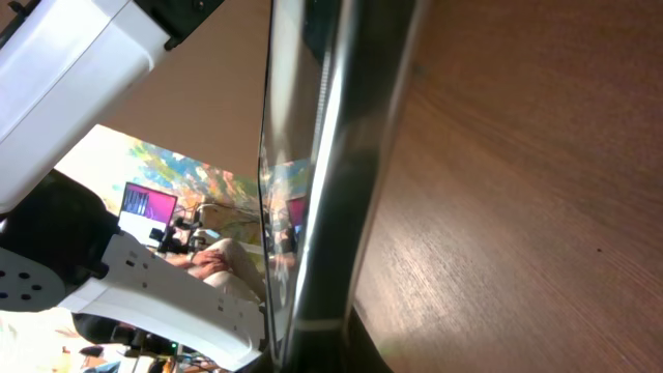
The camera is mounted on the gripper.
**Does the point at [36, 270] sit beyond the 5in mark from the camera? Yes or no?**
Yes

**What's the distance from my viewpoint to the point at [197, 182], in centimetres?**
About 260.5cm

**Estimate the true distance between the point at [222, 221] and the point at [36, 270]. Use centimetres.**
About 228.2cm

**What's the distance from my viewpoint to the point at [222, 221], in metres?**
About 2.450m

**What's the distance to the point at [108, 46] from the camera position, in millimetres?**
About 184mm

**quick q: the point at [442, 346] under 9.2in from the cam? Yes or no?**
No

